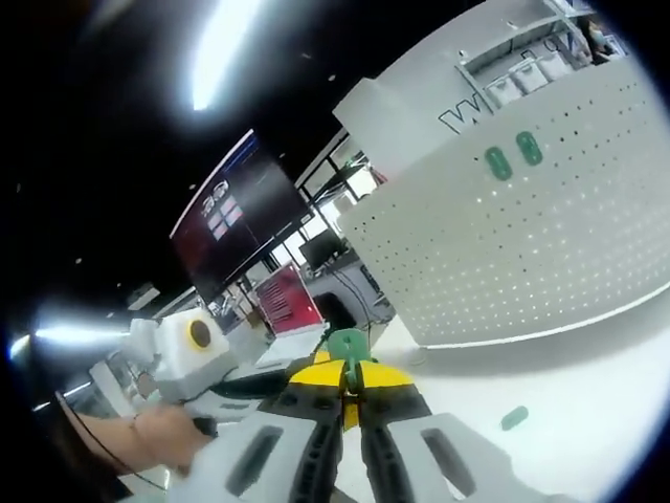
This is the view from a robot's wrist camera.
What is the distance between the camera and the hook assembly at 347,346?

Somewhere near 0.132 m.

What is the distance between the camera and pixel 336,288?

Somewhere near 2.724 m.

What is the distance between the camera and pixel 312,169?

Somewhere near 4.342 m.

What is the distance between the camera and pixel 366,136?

Somewhere near 2.632 m.

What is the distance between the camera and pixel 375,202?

Somewhere near 0.373 m.

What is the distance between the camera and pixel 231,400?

Somewhere near 0.113 m.

